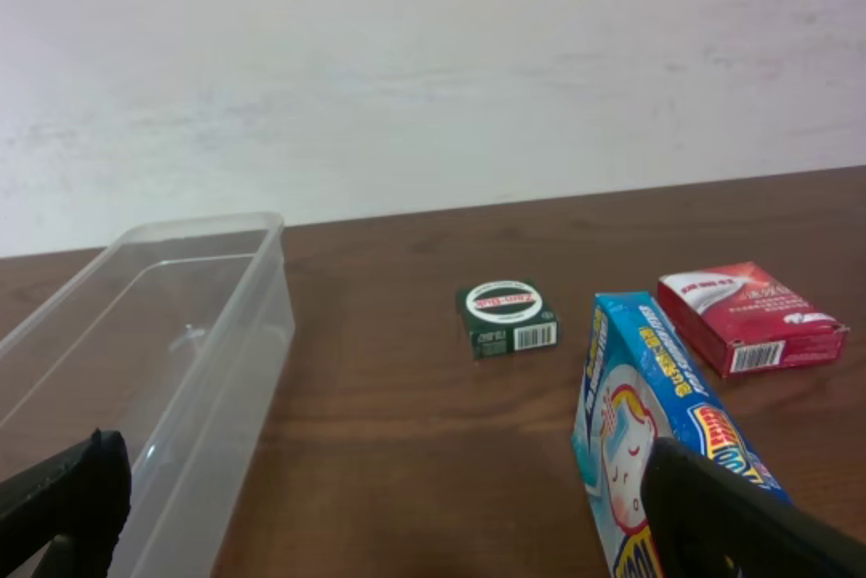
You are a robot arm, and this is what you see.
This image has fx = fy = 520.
1. Along the approach vector, what's the offset from the TCP to the blue pack at (648, 400)? A rough figure will do. Say it as you would aloud.
nine centimetres
2. How far laterally do the gripper fingers have to travel to be aligned with the red box at (754, 328)? A rough figure will do. Say it as you would aloud.
right twenty-three centimetres
3. Checking: how far is the red box at (754, 328) from my camera right now? A rough figure will do. Say it as you would aloud.
thirty-two centimetres
4. If the jaws kept going straight ahead, would they pass within 5 centimetres of the blue pack at (648, 400)? (Y/N)
N
